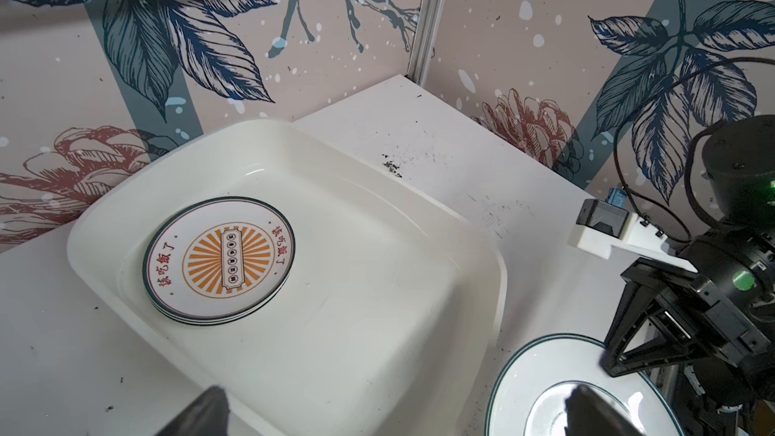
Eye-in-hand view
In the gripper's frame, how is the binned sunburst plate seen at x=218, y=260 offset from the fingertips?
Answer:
23.2 cm to the left, 18.2 cm down, 32.3 cm forward
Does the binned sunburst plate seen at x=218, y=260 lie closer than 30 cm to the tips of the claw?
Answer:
no
